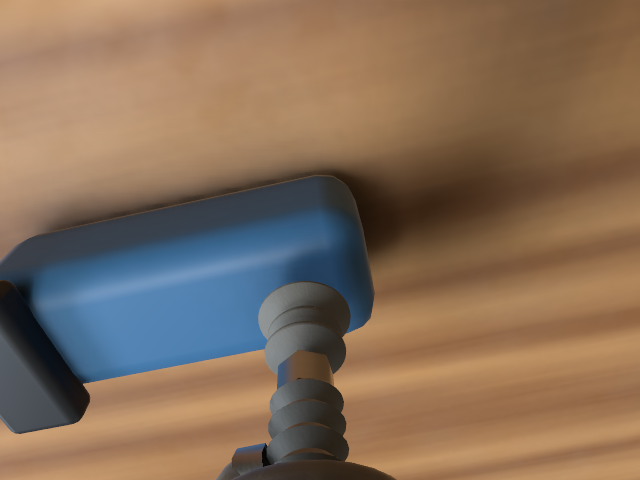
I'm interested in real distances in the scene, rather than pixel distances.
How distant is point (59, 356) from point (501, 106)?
0.564 ft

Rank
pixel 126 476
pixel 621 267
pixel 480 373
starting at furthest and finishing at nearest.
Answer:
pixel 126 476
pixel 480 373
pixel 621 267

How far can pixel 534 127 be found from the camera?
6.48 inches

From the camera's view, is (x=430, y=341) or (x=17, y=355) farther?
(x=430, y=341)

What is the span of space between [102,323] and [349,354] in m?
0.114

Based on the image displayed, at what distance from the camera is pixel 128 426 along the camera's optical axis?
0.235 meters

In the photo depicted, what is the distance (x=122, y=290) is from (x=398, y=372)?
14.1 centimetres

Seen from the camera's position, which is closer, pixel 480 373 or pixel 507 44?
pixel 507 44

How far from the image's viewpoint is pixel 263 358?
216 millimetres

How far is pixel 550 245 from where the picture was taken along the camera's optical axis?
191 mm

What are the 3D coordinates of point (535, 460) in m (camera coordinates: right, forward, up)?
(0.127, 0.268, -0.130)

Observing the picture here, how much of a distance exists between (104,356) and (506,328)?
171mm

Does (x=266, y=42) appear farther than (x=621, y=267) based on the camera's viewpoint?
No

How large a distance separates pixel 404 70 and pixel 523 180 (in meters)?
0.065

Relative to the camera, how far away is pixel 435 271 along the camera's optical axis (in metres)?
0.195

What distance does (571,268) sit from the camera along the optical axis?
0.198 meters

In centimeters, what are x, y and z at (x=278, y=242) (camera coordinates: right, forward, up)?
(-1.2, 13.4, -0.1)

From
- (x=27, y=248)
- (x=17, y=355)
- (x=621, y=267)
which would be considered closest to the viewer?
(x=17, y=355)

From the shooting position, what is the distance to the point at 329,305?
0.384 ft

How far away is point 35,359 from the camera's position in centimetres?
13.9

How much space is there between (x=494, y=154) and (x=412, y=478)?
202 mm

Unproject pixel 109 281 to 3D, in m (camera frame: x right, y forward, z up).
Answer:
(-0.064, 0.137, -0.013)

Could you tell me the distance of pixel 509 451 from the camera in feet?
0.860
